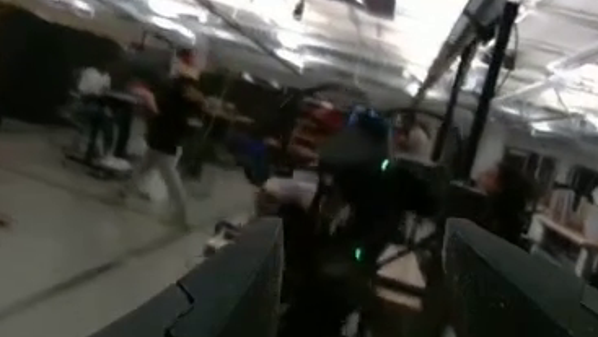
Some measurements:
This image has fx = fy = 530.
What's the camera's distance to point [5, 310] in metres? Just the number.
2.70
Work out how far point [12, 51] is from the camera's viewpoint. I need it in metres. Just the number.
5.36
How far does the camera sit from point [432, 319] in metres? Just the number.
0.68
